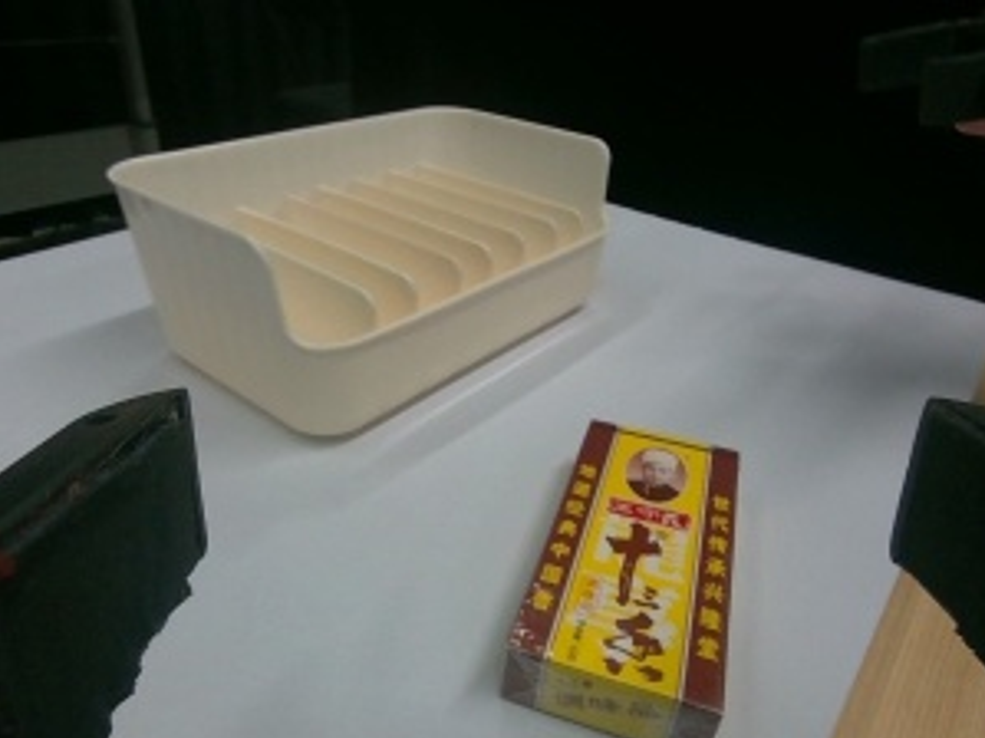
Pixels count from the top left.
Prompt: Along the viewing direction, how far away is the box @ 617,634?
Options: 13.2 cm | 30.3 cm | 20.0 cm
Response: 20.0 cm

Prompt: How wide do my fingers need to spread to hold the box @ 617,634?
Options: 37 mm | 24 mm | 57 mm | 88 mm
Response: 57 mm

